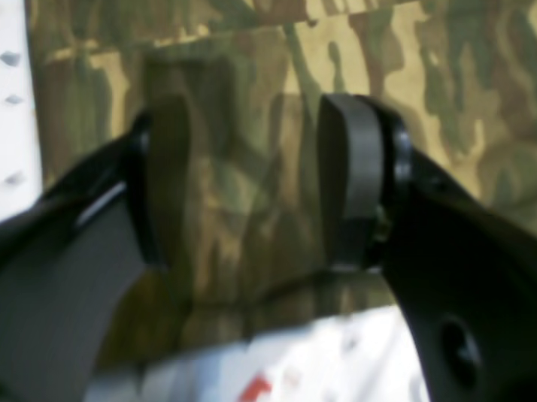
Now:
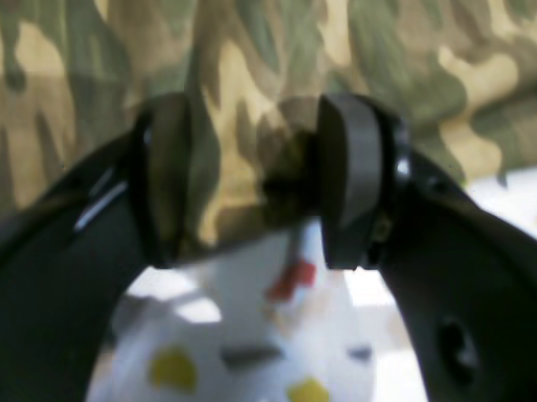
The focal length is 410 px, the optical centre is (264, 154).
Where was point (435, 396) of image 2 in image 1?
on the gripper
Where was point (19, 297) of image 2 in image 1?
on the gripper
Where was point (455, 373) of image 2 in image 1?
on the gripper
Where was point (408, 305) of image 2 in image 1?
on the gripper
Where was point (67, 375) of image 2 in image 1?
on the gripper
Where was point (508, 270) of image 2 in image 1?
on the gripper
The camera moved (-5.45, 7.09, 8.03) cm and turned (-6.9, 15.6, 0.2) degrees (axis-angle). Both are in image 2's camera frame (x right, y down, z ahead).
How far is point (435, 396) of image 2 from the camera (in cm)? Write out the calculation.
Match in image 1: it moves with the camera, so can't triangulate
Depth ≈ 7.7 cm
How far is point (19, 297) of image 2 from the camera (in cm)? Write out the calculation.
Match in image 1: it moves with the camera, so can't triangulate
Depth ≈ 6.1 cm
